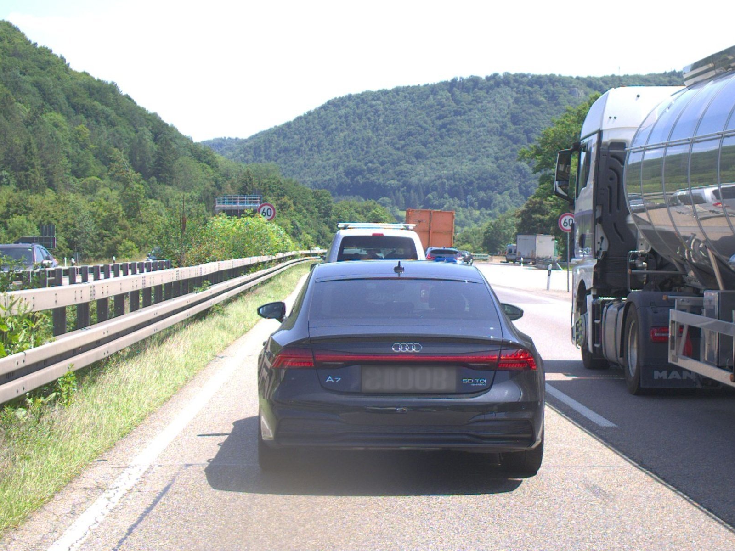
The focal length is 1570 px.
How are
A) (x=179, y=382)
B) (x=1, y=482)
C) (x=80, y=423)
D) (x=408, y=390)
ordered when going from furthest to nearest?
(x=179, y=382), (x=80, y=423), (x=408, y=390), (x=1, y=482)

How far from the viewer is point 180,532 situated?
8.42 m

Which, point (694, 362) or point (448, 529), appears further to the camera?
point (694, 362)

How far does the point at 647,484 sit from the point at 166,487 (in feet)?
10.2

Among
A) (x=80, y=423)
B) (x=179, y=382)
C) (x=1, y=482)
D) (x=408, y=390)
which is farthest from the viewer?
(x=179, y=382)

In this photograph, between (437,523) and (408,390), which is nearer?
(437,523)

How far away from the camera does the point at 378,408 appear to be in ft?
30.4

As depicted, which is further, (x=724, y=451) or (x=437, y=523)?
(x=724, y=451)

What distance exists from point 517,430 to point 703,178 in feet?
19.5

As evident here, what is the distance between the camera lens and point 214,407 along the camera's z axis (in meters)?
14.9

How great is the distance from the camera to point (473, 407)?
9.28m

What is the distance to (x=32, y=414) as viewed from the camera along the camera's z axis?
37.1ft

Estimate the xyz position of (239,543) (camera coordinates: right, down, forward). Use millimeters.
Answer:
(-660, 1370, 8090)

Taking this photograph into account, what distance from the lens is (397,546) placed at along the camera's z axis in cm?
799

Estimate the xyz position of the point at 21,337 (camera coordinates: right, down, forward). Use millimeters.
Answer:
(-2765, 495, 12579)

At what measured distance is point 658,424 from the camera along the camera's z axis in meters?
13.8

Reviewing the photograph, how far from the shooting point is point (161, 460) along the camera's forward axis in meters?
11.1

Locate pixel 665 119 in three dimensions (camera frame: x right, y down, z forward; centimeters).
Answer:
(332, -172, 1750)

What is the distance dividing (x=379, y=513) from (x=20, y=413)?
2386 millimetres

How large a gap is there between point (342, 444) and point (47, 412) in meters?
3.43

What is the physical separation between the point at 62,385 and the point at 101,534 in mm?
4341

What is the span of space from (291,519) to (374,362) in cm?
112

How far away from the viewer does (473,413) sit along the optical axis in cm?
925
